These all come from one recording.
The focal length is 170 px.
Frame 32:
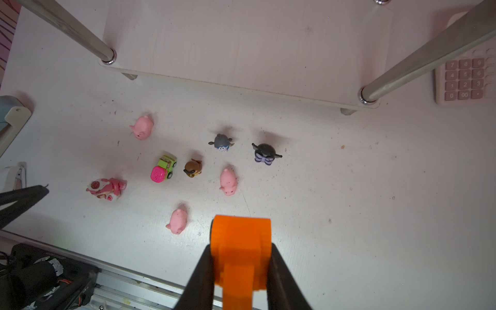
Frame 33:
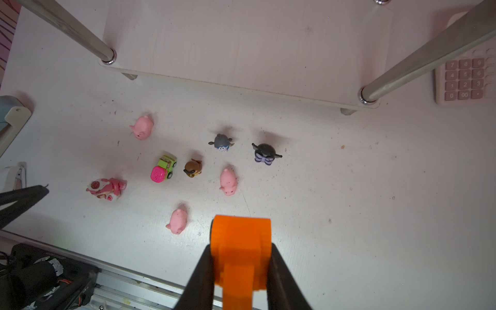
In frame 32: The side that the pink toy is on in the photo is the left.
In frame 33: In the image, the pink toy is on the left.
